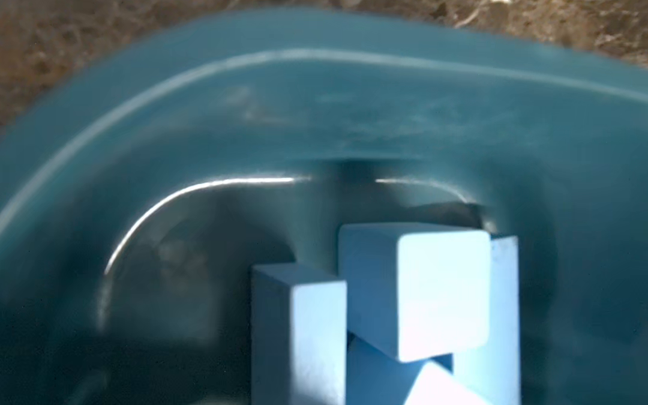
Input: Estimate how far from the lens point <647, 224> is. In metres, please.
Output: around 0.110 m
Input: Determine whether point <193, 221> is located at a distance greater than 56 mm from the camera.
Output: yes
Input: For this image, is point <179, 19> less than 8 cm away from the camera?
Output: no
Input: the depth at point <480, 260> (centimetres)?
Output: around 10.9 cm
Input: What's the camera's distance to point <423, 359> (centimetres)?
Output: around 10.3 cm
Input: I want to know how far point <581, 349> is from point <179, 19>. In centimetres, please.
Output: around 14.8 cm
